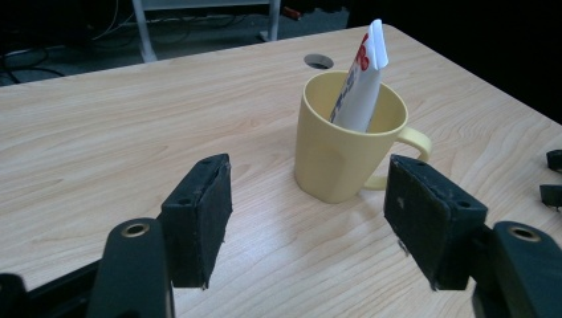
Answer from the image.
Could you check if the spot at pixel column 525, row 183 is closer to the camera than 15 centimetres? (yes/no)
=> No
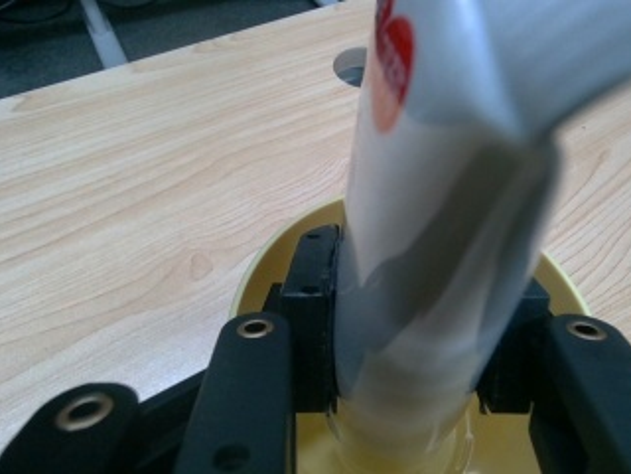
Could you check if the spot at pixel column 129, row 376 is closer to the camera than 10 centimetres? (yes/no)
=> No
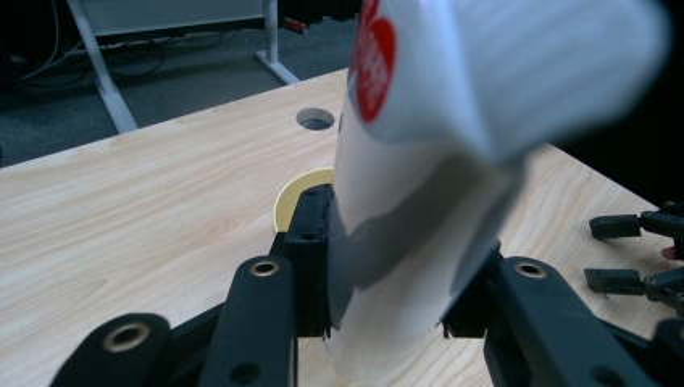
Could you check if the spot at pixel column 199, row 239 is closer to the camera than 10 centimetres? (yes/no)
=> No
